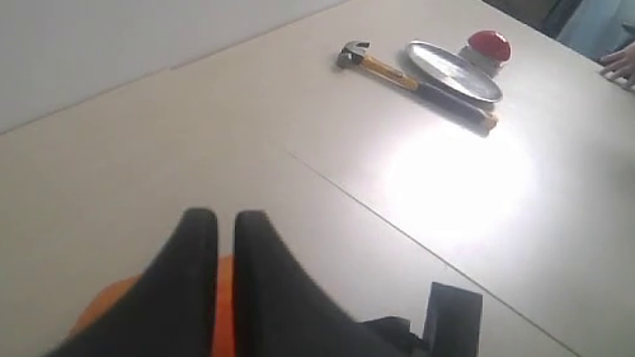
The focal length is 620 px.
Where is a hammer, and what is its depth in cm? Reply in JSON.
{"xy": [353, 56], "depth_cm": 96.3}
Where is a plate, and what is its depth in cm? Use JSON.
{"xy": [437, 62], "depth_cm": 109.1}
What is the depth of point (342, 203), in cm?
66.7
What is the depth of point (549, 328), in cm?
62.1
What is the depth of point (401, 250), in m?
0.637
